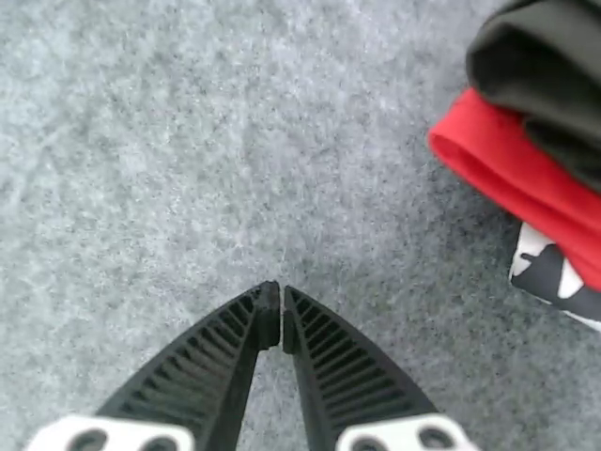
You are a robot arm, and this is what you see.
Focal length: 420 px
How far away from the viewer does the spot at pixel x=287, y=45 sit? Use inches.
5.8
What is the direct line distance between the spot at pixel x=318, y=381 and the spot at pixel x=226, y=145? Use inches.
3.4
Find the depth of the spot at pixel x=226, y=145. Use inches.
5.6
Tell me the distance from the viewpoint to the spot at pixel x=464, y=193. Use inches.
5.6
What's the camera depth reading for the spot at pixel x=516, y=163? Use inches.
4.2
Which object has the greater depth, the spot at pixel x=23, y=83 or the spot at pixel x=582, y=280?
spot at pixel x=23, y=83
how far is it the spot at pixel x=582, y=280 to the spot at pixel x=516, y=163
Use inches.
1.4
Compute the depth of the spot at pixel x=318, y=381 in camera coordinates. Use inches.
3.5
